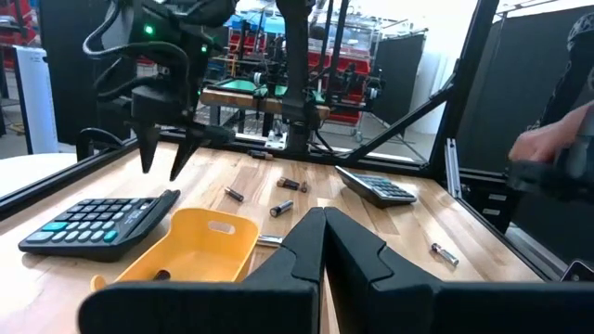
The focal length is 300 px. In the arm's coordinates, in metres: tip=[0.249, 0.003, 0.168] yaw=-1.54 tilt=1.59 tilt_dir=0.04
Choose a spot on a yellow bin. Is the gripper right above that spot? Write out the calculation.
Yellow bin: at (200, 246)
Where the gripper would land: below the image
Error right in the image ~ -0.111 m
Error up in the image ~ 0.215 m
Image right, in the arm's axes = (cos(yaw), sin(yaw)) = (cos(-1.54), sin(-1.54)) = (0.031, -1.000)
Image up, in the arm's axes = (-sin(yaw), cos(yaw)) = (1.000, 0.031)
Move = error right * image right + error up * image up = -0.111 * (0.031, -1.000) + 0.215 * (1.000, 0.031) = (0.212, 0.118) m
Target = tip + move = (0.249, 0.003) + (0.212, 0.118) = (0.461, 0.121) m
Length of the move = sqrt(0.212**2 + 0.118**2) = 0.243 m
Lined up (within 0.02 m)? 0.243 >= 0.02, so no
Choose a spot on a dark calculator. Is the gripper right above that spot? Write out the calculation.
Dark calculator: at (102, 222)
Where the gripper would land: below the image
Error right in the image ~ -0.231 m
Error up in the image ~ 0.220 m
Image right, in the arm's axes = (cos(yaw), sin(yaw)) = (cos(-1.54), sin(-1.54)) = (0.031, -1.000)
Image up, in the arm's axes = (-sin(yaw), cos(yaw)) = (1.000, 0.031)
Move = error right * image right + error up * image up = -0.231 * (0.031, -1.000) + 0.220 * (1.000, 0.031) = (0.213, 0.238) m
Target = tip + move = (0.249, 0.003) + (0.213, 0.238) = (0.462, 0.241) m
Length of the move = sqrt(0.213**2 + 0.238**2) = 0.319 m
Lined up (within 0.02 m)? 0.319 >= 0.02, so no
